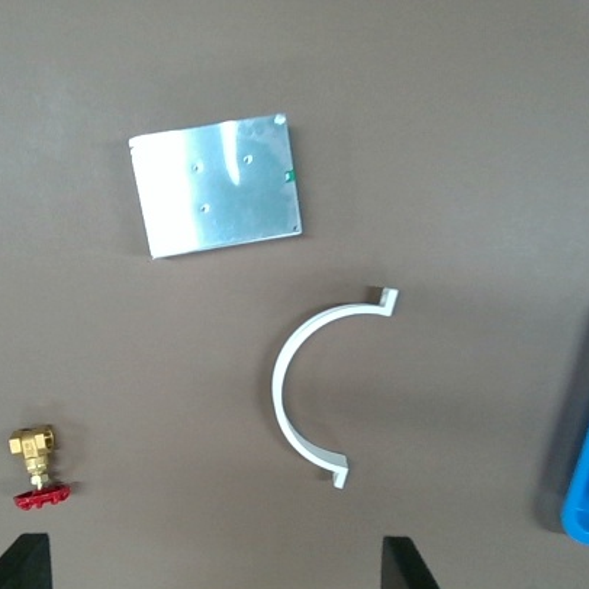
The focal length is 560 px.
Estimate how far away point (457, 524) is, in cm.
59.5
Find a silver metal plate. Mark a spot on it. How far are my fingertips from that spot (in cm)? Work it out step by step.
Where the fingertips would meet: at (215, 567), depth ≈ 16.4 cm
Silver metal plate: at (215, 184), depth ≈ 47.0 cm
Forward = object depth - fingertip depth = 47.0 - 16.4 = 30.6 cm
Right of the fingertips ≈ -2.0 cm
Down from the fingertips ≈ -20.4 cm
Distance = √(forward² + right² + down²) = √(30.6² + (-2.0)² + (-20.4)²) = 36.8 cm
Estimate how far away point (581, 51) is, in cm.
49.2
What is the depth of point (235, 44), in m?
0.478
